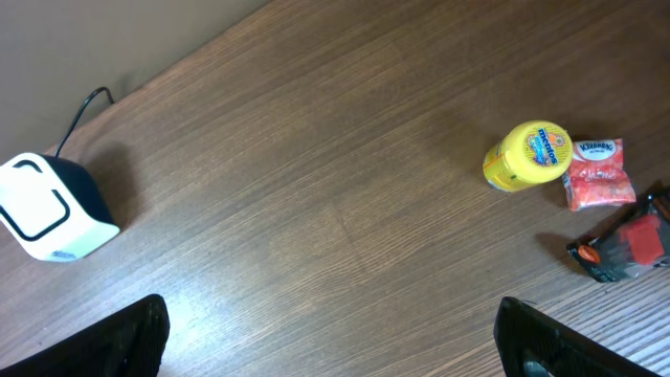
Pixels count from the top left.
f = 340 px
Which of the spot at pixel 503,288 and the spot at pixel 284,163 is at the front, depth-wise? the spot at pixel 503,288
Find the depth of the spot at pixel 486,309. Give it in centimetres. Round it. 37 centimeters
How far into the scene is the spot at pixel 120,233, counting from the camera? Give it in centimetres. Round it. 46 centimeters
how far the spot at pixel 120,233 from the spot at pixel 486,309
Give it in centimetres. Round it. 47 centimeters
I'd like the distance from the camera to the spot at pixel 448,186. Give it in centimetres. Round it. 40 centimeters
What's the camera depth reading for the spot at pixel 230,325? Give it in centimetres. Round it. 42 centimeters
